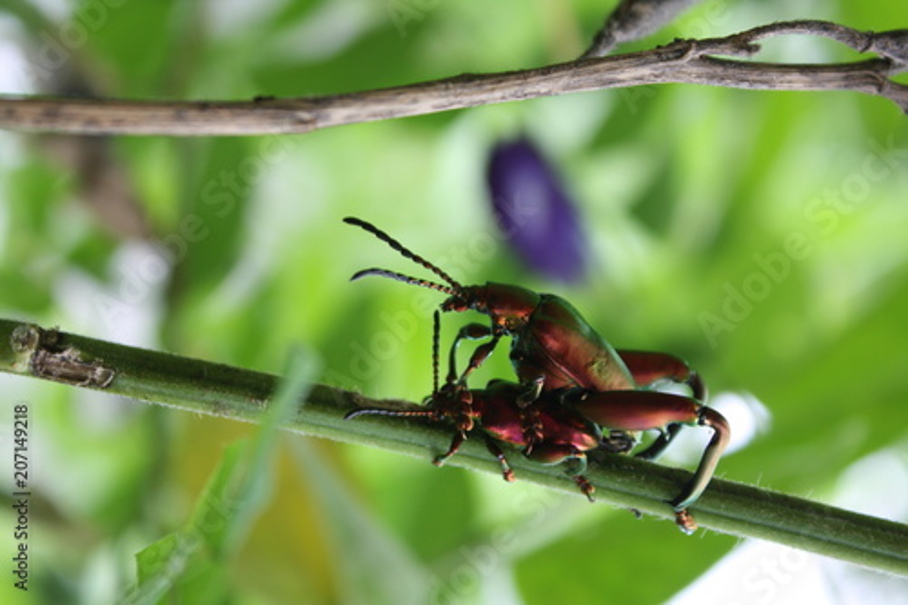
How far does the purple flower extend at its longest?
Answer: 1.9 centimeters
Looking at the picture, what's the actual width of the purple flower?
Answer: 0.9 centimeters
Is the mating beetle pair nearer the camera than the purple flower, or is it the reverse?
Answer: the mating beetle pair
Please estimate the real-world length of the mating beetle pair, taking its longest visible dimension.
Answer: 3.2 centimeters
